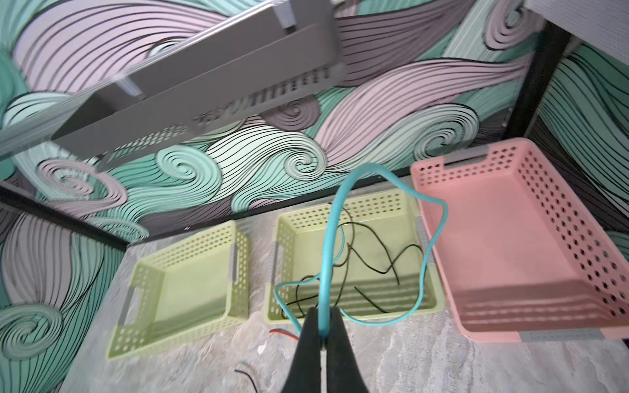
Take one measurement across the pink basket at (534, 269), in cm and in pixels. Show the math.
Physical size: about 29.9 cm
Edges: (497, 143), (554, 339)
Apparent size = sqrt((554 - 497)^2 + (339 - 143)^2) = 204 px
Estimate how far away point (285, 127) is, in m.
0.485
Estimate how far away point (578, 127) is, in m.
0.362
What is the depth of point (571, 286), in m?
0.335
